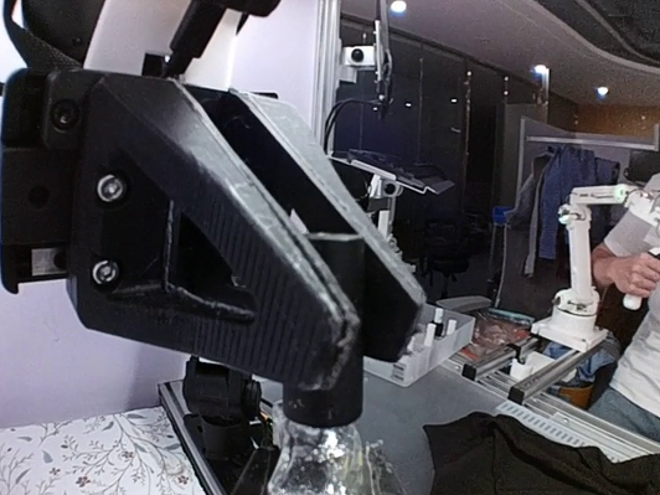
Which of these is closer to the viewer: pixel x=443, y=335 or pixel x=369, y=51? pixel x=369, y=51
Please compute the straight-line distance between pixel x=16, y=215 and pixel x=369, y=51. Measure in cm. Leave out the unit. 69.8
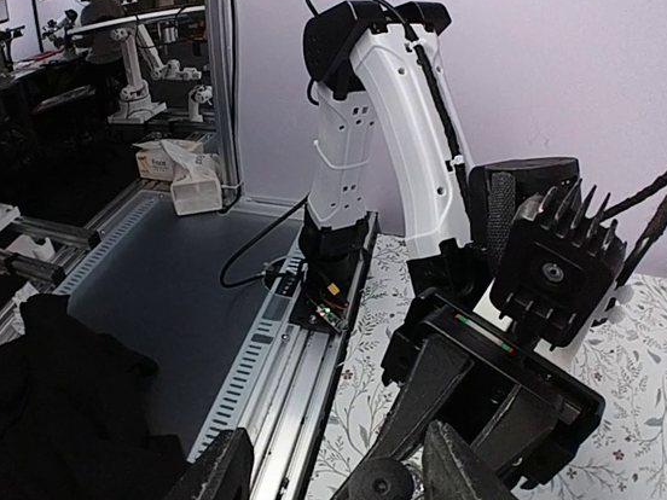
Which of these is closer to the viewer: pixel x=328, y=88 or pixel x=544, y=313? pixel x=544, y=313
Please compute the straight-line distance between pixel x=137, y=487 and pixel x=328, y=88. Measure in cm. Leave out the unit. 42.6
